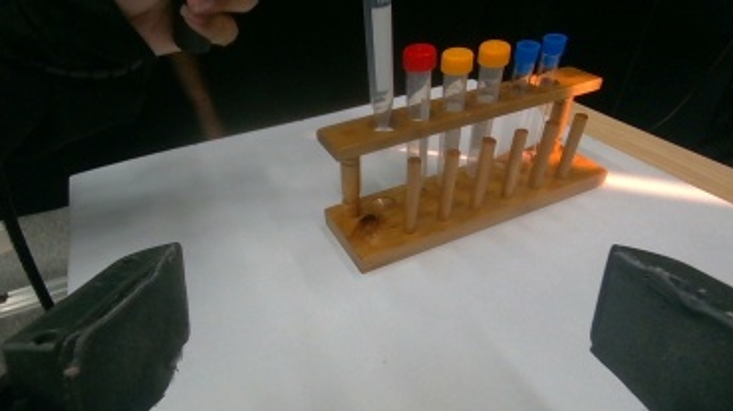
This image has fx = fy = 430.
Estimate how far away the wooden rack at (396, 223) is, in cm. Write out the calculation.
True size ≈ 19.2 cm
Opposite edges: (341, 200), (578, 139)
Size in the image = √((578 - 341)² + (200 - 139)²) = 245 px
Distance = focal length × true size / size in the image = 430 × 19.2 / 245 = 33.7 cm
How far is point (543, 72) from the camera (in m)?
0.336
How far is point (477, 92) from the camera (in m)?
0.323
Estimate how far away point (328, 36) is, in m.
1.021
